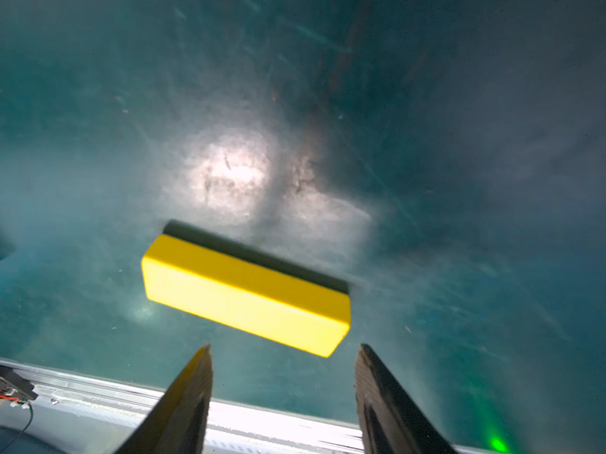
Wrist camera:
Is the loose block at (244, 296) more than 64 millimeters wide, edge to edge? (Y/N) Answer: N
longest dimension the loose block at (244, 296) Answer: 89 millimeters
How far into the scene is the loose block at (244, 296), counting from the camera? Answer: 107 millimeters
